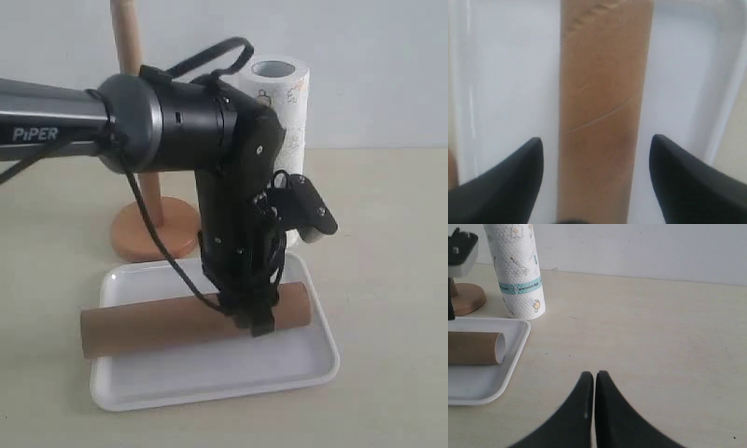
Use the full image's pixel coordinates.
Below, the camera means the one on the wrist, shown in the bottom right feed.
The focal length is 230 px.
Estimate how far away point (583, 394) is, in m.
0.091
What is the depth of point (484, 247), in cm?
67.5
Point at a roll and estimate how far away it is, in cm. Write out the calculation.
Position in the image: (518, 270)
Opposite edges: (496, 274), (538, 264)
Size in pixels = √((538 - 496)² + (274 - 264)²) = 43 px
Actual size ≈ 7.7 cm
Distance from the camera = focal length × actual size / size in pixels = 230 × 7.7 / 43 = 41.2 cm
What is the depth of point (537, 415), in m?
0.295
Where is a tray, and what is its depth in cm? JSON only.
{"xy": [476, 382], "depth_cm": 33.5}
